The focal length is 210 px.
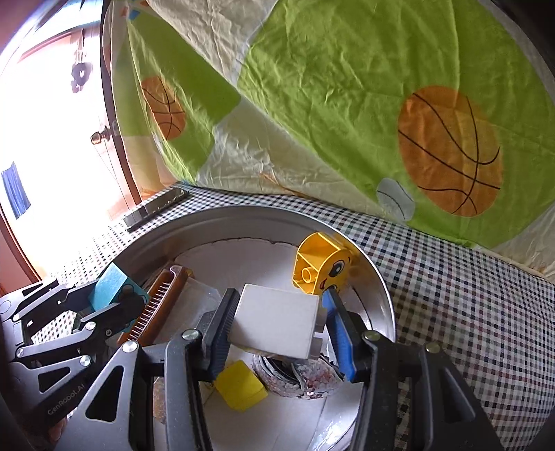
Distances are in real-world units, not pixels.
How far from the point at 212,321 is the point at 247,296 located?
0.021 metres

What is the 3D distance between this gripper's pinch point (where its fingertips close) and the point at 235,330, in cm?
4.6

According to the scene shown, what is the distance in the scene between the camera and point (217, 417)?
0.379ft

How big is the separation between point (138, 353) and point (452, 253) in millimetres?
346

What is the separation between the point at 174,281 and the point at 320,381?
0.150 m

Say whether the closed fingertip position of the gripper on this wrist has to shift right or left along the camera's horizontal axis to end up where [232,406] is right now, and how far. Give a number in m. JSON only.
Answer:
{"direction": "left", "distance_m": 0.032}

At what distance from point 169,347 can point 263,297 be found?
1.93 inches

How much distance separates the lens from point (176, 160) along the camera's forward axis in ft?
1.361

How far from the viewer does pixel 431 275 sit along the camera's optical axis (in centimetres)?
20.8

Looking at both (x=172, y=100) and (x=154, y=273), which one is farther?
(x=172, y=100)

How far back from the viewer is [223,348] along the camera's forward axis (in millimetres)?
81

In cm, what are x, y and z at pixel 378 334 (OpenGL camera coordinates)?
(4.0, -3.9, -7.5)

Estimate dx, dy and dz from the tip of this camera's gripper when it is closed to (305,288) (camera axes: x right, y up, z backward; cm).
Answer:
(2.1, -0.7, -5.5)

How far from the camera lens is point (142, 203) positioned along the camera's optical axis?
0.442m

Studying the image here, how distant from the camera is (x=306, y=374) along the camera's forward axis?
116 millimetres

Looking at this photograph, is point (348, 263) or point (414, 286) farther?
point (414, 286)

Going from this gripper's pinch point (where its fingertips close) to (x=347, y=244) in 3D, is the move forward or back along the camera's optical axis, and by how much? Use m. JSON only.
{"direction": "forward", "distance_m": 0.047}

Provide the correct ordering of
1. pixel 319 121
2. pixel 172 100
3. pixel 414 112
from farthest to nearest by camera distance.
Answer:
pixel 172 100 > pixel 319 121 > pixel 414 112

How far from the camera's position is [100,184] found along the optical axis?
714mm

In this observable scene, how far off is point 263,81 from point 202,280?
0.275 meters

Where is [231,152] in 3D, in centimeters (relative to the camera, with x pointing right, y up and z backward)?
(-8.9, 15.8, -35.8)

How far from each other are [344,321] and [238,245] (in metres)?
0.193

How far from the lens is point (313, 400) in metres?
0.124

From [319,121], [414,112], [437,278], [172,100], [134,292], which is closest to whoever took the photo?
[134,292]

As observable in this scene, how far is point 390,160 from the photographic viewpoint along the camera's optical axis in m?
0.230

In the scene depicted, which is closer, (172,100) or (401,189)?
(401,189)

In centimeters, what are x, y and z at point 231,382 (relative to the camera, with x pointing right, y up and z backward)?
(-3.4, -9.9, -12.0)
